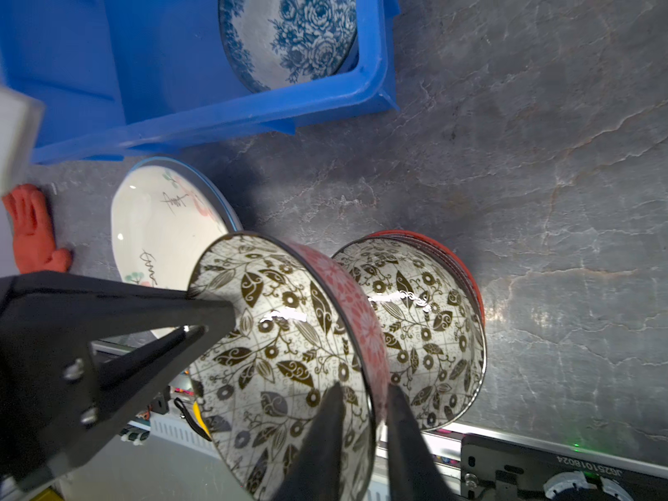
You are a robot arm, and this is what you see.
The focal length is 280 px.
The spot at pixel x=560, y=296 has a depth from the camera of 203 millimeters.
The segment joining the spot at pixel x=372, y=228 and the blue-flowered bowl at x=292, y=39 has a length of 165 millimeters.
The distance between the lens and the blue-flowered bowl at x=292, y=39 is 238 millimeters.
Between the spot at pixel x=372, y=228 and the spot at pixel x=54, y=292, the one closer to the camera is the spot at pixel x=54, y=292.
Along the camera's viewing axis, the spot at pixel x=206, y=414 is 165 millimeters out.
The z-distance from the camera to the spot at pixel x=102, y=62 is 346 millimeters.
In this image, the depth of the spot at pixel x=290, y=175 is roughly 287 millimeters.
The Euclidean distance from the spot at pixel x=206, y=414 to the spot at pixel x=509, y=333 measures 226 millimeters.
